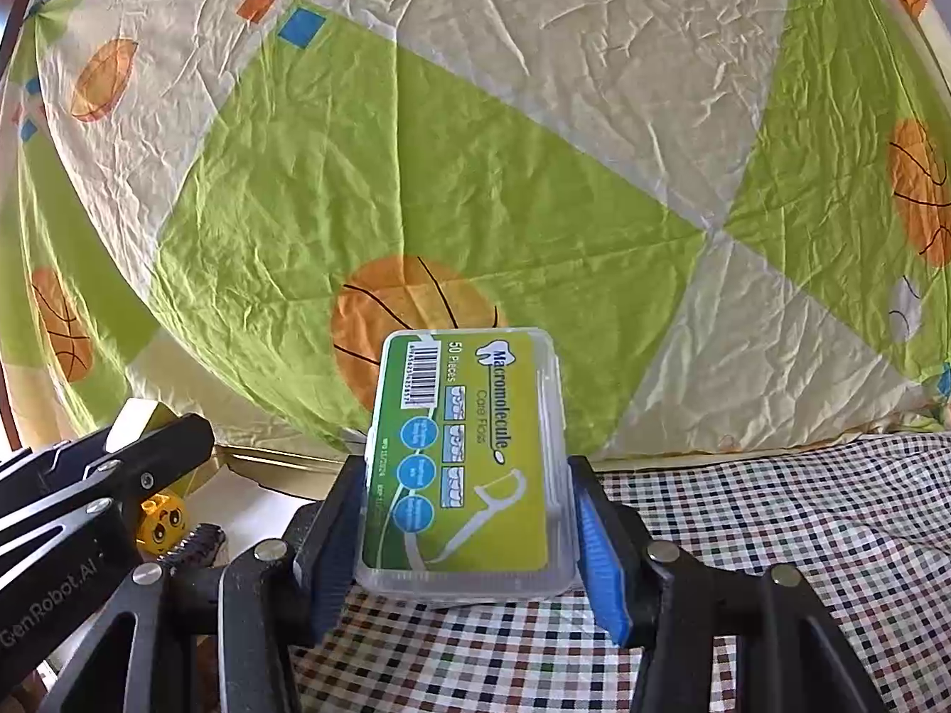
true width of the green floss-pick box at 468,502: 4.9cm.
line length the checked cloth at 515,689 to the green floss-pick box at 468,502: 15.7cm.
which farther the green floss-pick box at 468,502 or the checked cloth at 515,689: The checked cloth.
